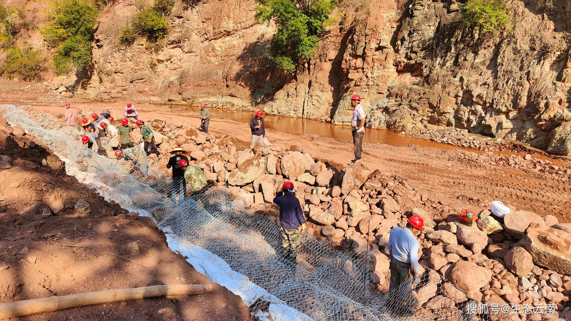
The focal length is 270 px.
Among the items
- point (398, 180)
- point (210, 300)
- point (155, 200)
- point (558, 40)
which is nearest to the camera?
point (210, 300)

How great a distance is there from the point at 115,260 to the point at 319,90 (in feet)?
51.9

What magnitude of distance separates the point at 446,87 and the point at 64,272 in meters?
15.1

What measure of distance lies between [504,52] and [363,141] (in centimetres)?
716

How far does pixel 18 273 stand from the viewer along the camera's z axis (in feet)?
8.48

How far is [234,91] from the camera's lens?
22.3 m

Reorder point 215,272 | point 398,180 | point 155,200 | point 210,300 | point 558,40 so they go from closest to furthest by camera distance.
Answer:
point 210,300, point 215,272, point 155,200, point 398,180, point 558,40

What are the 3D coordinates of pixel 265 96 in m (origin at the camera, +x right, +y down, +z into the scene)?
(-1.51, -4.90, 20.78)

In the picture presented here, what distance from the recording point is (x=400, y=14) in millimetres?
15352

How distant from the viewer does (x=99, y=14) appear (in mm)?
26672

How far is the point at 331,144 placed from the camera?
10375 millimetres

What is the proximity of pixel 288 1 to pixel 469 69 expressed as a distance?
34.0 ft

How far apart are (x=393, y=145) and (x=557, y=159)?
5119 millimetres

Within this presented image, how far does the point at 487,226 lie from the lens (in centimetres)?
484

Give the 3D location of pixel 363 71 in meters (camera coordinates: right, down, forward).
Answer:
(4.43, -5.08, 15.41)

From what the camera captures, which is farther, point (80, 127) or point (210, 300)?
point (80, 127)

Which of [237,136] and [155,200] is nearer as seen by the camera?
[155,200]

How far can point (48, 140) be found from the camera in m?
8.33

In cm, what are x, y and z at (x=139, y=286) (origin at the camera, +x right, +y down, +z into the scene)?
(-161, 139, 298)

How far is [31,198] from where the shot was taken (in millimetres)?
4473

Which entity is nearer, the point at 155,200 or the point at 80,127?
the point at 155,200

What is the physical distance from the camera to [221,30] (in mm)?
23281

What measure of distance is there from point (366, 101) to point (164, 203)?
13.1m
